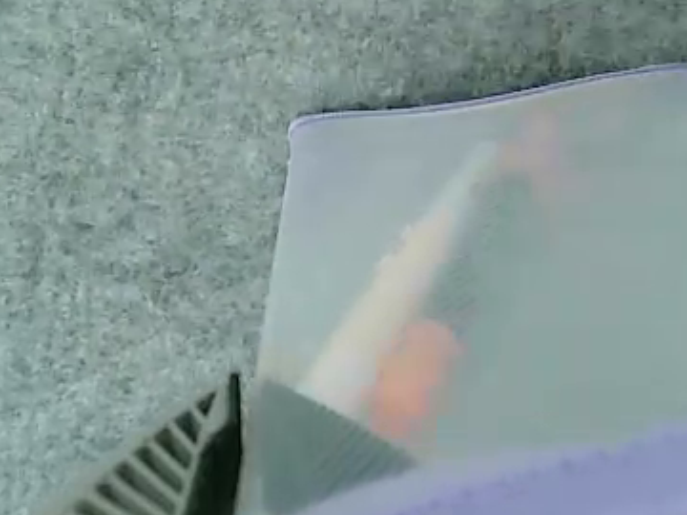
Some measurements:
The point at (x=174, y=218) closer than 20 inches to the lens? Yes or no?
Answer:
yes
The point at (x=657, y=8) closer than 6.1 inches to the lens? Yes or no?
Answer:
no
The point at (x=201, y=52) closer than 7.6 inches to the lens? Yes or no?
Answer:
no
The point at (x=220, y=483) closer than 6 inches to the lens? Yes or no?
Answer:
yes
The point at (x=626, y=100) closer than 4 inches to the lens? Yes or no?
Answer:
no
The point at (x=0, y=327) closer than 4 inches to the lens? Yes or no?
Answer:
no
